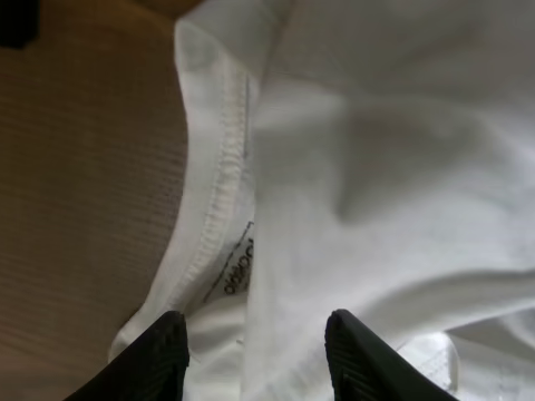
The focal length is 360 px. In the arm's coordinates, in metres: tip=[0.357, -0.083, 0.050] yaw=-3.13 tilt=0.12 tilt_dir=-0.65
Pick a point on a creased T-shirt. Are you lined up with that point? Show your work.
Creased T-shirt: at (396, 198)
Going straight down, the gripper lands at: (262, 270)
Gap right in the picture ≈ 0.041 m
Gap up in the picture ≈ 0.027 m
Picture right, in the arm's axes = (cos(yaw), sin(yaw)) = (cos(-3.13), sin(-3.13)) = (-1.000, -0.012)
Picture up, in the arm's axes = (-sin(yaw), cos(yaw)) = (0.012, -1.000)
Move = gap right · picture right + gap up · picture up = 0.041 · (-1.000, -0.012) + 0.027 · (0.012, -1.000) = (-0.041, -0.027) m
Goal = tip + move = (0.357, -0.083) + (-0.041, -0.027) = (0.316, -0.110) m
Length of the move = √((-0.041)² + (-0.027)²) = 0.049 m
Lined up (within 0.02 m)? 0.049 ≥ 0.02, so no
